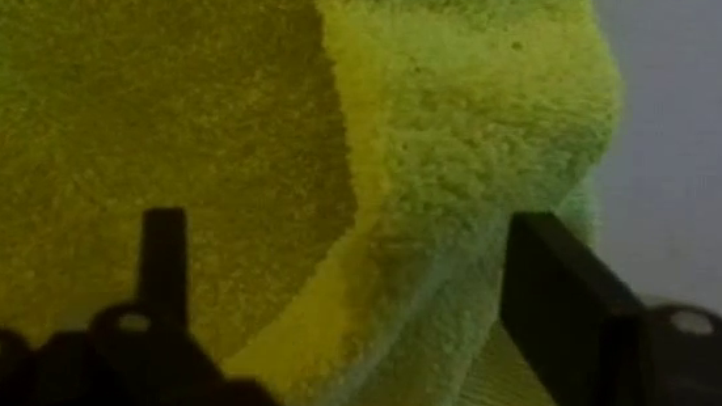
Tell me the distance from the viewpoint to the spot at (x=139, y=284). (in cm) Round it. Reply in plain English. The range from the camera to the spot at (x=139, y=284) is 14 cm.
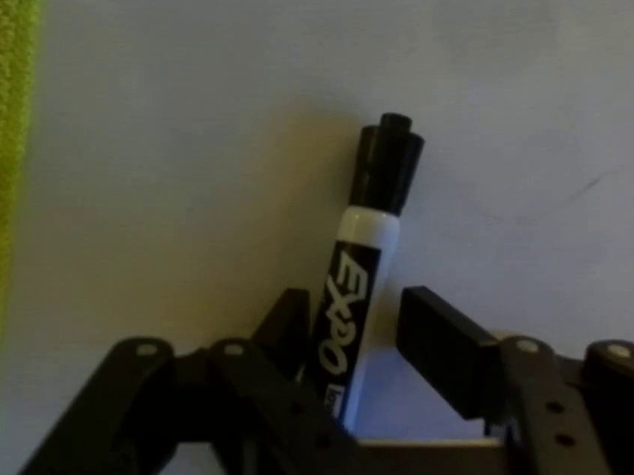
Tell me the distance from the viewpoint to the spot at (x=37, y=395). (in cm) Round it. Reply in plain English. The range from the camera to the spot at (x=37, y=395) is 16 cm.
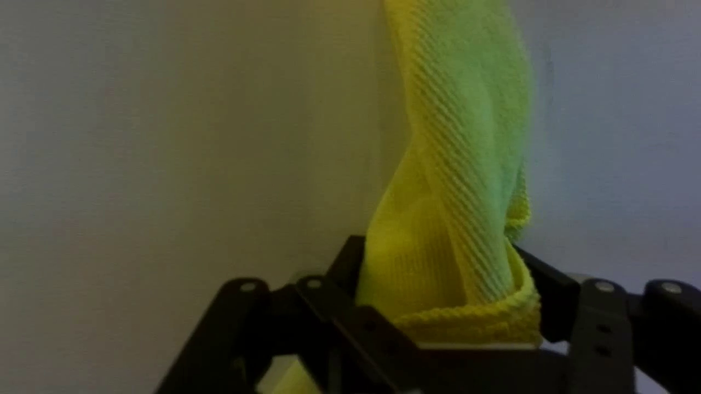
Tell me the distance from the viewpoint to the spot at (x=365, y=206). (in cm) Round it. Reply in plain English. The range from the camera to the spot at (x=365, y=206) is 16 cm.
